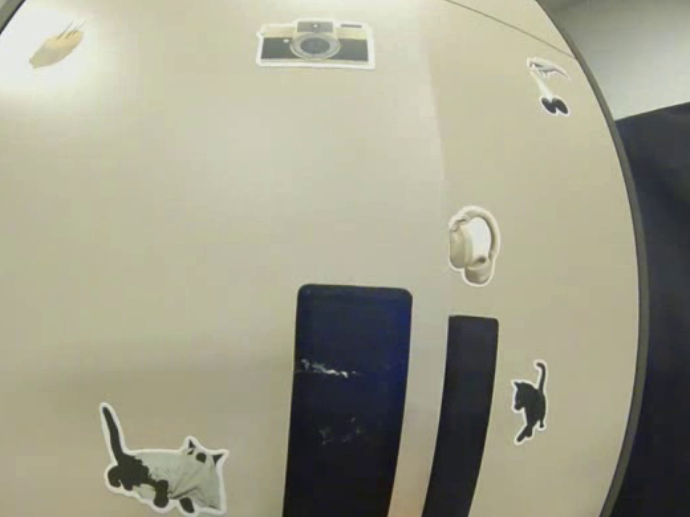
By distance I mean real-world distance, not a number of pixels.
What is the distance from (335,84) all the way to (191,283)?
0.116m

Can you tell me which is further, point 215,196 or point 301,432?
point 215,196

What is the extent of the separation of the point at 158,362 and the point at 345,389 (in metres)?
0.071

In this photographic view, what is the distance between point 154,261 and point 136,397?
58 millimetres

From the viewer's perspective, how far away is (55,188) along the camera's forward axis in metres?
0.146

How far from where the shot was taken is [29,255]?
0.137m

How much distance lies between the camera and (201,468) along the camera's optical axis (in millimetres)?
131

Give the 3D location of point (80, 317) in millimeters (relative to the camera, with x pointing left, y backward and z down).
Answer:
(99, -136, 22)

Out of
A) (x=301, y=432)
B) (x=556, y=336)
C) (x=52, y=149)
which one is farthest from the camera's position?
(x=556, y=336)

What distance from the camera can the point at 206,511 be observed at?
0.416 feet

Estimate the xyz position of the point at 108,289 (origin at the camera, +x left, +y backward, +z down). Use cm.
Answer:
(8.7, -14.0, 1.0)

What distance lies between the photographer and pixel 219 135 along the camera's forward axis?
16.2 centimetres

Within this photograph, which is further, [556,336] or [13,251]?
[556,336]

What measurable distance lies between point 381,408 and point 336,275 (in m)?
0.058

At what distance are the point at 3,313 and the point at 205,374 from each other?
92 millimetres

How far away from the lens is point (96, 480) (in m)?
0.121

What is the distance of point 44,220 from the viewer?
142 mm

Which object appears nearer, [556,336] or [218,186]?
[218,186]

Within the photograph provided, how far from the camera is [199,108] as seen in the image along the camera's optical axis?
6.46 inches

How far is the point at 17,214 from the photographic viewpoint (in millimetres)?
140

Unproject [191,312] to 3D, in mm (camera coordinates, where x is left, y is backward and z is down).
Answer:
(55, -144, 21)

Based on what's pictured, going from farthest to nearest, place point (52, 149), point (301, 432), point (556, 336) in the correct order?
point (556, 336) > point (52, 149) > point (301, 432)

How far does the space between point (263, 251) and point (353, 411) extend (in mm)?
73
